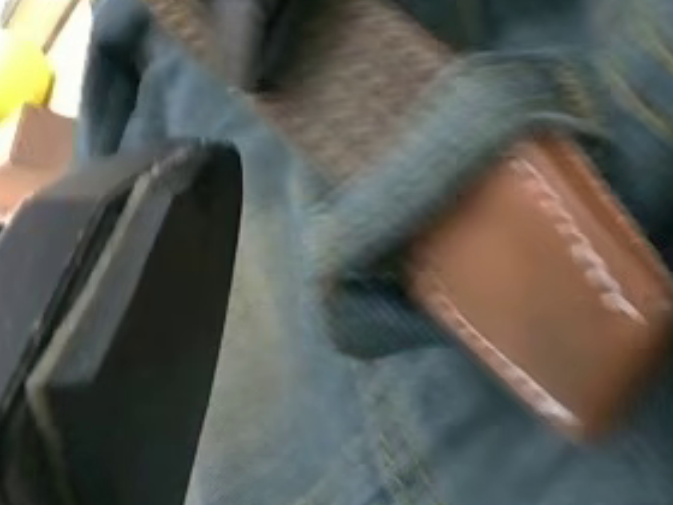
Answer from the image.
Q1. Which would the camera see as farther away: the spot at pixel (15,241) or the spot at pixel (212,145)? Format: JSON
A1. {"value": "spot at pixel (212,145)"}

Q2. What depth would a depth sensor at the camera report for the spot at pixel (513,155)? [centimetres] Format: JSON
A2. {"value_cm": 11.6}

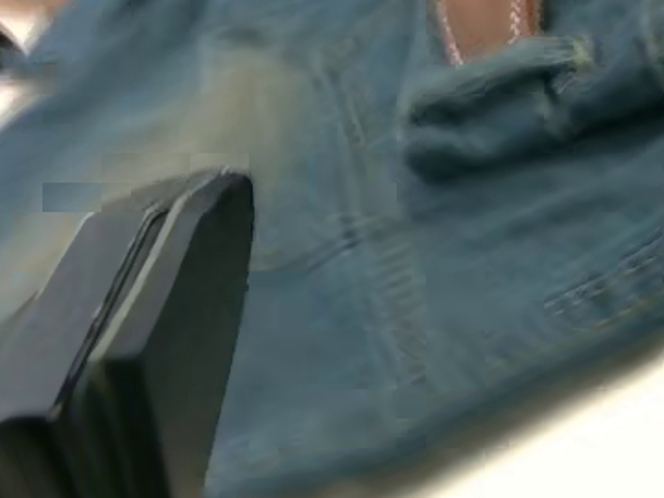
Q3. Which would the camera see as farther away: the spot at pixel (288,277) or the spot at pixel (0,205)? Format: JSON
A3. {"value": "spot at pixel (0,205)"}

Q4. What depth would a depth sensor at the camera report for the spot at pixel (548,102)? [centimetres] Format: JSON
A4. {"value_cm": 16.8}

